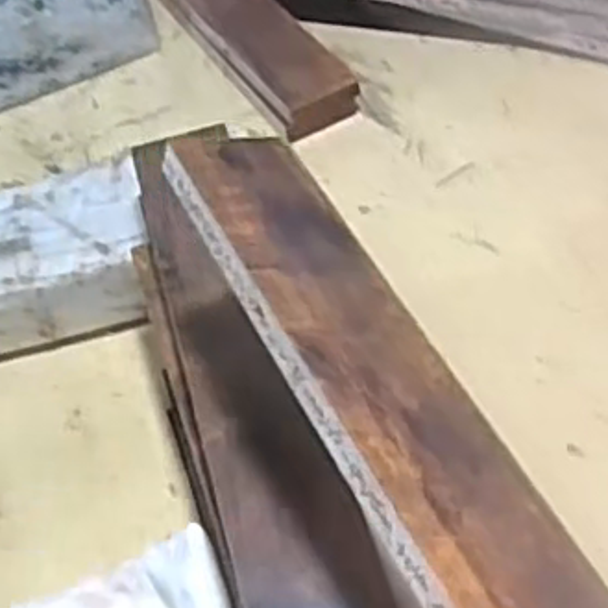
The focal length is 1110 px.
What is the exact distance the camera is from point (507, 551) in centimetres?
37.7

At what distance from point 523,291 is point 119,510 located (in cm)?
28.2

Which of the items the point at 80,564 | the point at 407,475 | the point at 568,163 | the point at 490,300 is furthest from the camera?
the point at 568,163

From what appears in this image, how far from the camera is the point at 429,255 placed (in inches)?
28.75

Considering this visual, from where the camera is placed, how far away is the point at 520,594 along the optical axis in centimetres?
36.4

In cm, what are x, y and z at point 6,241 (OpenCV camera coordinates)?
(-18.8, -4.0, 71.8)

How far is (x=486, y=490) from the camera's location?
39.6 cm

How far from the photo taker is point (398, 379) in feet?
1.41

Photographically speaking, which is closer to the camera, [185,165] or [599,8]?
[185,165]

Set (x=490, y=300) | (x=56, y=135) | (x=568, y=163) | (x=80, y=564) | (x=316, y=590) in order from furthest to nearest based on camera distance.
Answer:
(x=56, y=135) > (x=568, y=163) > (x=490, y=300) > (x=80, y=564) > (x=316, y=590)

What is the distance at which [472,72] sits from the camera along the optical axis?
87.0 cm

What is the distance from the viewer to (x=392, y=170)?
80.5 centimetres

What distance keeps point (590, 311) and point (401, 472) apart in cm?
33.0

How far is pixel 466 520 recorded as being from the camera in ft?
1.26

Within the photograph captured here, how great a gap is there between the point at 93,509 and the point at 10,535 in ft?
0.16

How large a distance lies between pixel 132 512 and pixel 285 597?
0.19 metres

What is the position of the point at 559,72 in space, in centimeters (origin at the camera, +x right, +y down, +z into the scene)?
(19.8, -18.0, 85.3)

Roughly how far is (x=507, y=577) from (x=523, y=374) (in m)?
0.30

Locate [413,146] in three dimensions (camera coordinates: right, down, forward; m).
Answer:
(0.081, -0.117, 0.820)

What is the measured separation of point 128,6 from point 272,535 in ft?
1.79

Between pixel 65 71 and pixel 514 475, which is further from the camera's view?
pixel 65 71

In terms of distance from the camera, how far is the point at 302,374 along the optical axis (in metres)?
0.42

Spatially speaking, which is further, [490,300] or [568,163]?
[568,163]
